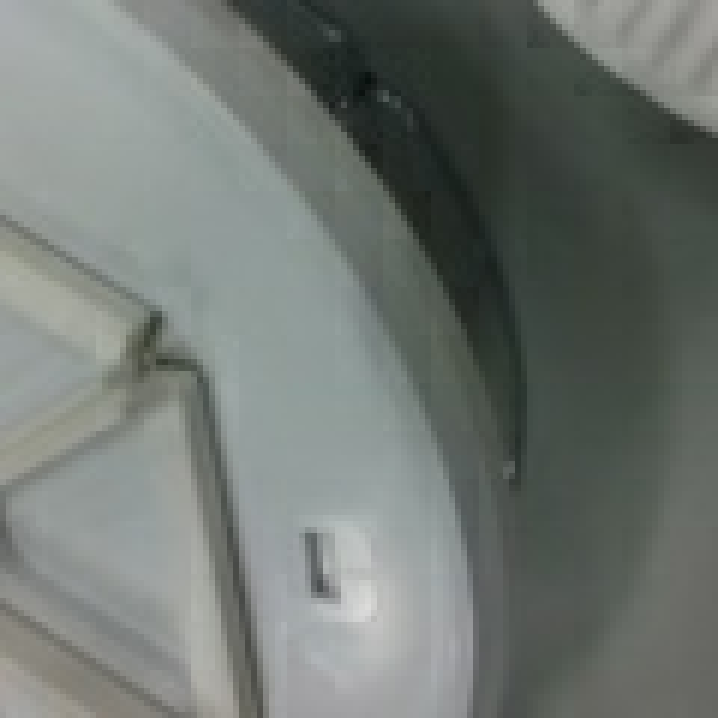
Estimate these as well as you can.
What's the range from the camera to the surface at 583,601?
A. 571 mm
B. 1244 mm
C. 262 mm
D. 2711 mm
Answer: C
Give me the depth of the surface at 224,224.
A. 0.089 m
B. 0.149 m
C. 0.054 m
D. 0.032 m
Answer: B
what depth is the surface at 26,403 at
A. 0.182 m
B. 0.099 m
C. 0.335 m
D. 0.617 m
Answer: A
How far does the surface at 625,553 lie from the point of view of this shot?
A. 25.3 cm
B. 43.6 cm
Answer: A
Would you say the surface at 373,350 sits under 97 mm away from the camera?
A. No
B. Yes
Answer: A
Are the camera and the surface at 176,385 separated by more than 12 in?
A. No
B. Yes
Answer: A
